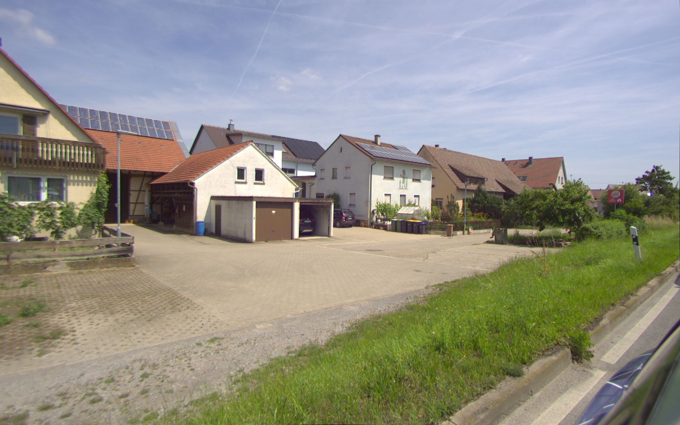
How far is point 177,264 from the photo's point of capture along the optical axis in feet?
38.6

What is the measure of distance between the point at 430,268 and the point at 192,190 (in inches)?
696

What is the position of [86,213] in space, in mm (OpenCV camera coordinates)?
(-11061, 223, 15655)

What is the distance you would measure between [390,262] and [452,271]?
2392 mm

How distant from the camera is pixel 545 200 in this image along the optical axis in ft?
66.4

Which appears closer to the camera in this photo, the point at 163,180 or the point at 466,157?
the point at 163,180

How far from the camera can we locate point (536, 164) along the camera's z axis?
7167cm

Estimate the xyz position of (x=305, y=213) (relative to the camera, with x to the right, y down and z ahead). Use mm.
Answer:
(-2030, 327, 23527)

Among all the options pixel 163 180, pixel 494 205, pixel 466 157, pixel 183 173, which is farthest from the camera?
pixel 466 157

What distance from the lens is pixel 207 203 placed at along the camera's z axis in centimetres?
2389

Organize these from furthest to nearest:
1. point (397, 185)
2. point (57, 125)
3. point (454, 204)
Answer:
point (454, 204) > point (397, 185) > point (57, 125)

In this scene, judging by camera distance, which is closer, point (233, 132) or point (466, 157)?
point (233, 132)

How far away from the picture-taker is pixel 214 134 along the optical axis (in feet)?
129

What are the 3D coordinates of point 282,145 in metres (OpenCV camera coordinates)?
(-6.82, -7.84, 45.07)

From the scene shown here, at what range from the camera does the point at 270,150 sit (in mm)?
40527

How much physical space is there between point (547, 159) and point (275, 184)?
212 feet

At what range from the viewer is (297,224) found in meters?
21.6

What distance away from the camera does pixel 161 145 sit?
3485 centimetres

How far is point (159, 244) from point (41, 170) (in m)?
5.81

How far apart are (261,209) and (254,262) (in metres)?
7.80

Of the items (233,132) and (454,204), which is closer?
(233,132)

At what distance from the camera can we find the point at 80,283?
28.2 ft

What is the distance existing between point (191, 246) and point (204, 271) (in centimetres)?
803
